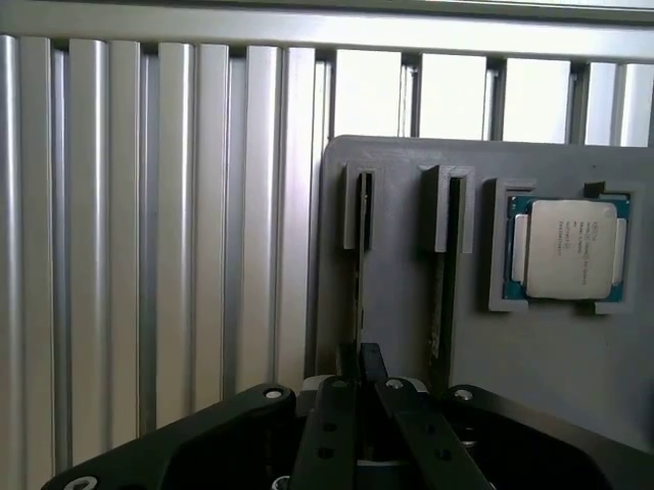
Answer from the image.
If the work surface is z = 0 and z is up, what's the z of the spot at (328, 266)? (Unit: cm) 0.0
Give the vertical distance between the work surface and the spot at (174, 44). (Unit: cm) 0.0
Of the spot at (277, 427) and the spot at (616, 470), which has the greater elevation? spot at (616, 470)
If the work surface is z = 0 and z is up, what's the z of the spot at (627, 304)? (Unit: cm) 1.8
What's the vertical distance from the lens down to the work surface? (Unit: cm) 18.9
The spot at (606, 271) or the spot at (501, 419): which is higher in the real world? spot at (501, 419)
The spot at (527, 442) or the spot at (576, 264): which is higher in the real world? spot at (527, 442)
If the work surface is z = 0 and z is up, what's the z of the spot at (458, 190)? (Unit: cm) 3.3
